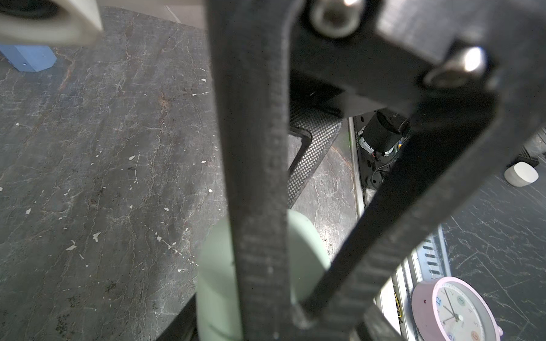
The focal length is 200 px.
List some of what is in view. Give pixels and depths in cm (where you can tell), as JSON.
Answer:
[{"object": "case", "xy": [216, 276]}, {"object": "pink clock", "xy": [456, 317], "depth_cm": 25.0}]

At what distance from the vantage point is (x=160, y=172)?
0.32 meters

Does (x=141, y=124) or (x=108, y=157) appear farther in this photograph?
(x=141, y=124)

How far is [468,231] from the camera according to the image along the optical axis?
0.34 metres

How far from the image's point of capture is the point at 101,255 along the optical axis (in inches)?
10.09

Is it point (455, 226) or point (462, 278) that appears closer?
point (462, 278)

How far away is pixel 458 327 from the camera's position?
0.25 meters

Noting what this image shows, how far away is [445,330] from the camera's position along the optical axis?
0.798ft

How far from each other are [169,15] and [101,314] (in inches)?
25.87

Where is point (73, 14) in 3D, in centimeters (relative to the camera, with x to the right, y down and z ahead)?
(-6.0, -4.4, 6.2)

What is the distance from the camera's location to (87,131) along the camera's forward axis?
335 mm

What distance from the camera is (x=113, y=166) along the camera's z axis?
0.31 meters

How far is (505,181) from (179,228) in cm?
63.9

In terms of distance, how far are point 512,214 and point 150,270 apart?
61.8 cm

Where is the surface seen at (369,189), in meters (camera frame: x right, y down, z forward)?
(0.173, 0.030, 0.360)

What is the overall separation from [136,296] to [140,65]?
1.329ft

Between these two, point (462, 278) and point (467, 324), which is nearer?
point (467, 324)

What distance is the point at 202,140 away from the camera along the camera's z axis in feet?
1.18
